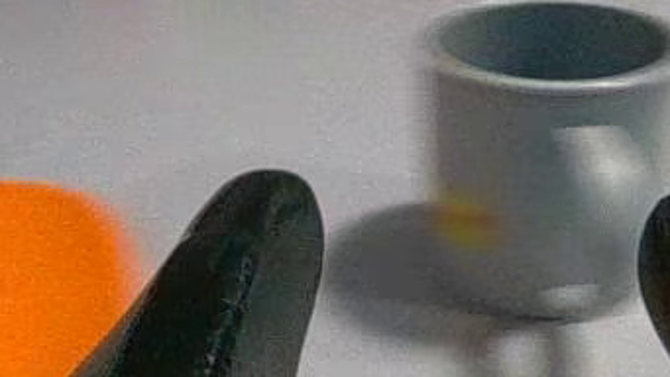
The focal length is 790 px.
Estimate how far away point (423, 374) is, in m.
0.235
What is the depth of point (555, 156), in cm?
21.8
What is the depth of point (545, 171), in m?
0.221
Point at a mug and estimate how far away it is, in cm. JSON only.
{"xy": [553, 93], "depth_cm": 21.1}
